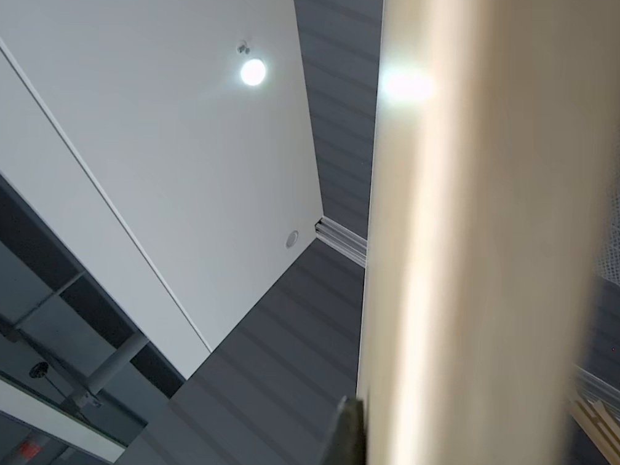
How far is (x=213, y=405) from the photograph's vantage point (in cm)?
85.4

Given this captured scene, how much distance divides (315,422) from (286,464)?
2.97 inches

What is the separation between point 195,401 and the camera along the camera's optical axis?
2.834 feet

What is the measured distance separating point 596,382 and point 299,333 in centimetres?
59.4

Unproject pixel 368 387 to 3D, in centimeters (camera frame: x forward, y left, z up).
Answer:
(9.3, -1.4, -3.1)

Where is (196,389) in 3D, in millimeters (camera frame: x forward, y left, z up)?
(877, 200, -270)

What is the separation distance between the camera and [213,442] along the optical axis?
32.25 inches

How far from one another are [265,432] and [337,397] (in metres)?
0.135

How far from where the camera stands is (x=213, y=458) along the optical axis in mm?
806

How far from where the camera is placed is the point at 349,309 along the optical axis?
0.912 meters

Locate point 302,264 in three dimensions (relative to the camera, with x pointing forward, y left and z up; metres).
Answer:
(0.989, 0.009, -0.064)

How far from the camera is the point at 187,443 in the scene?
828 millimetres

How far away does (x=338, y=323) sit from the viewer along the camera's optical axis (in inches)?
35.44

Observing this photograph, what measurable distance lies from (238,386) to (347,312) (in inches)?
9.52

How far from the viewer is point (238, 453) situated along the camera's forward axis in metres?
0.803

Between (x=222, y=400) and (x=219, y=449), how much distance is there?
3.01 inches

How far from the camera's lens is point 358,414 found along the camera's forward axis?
0.088 m
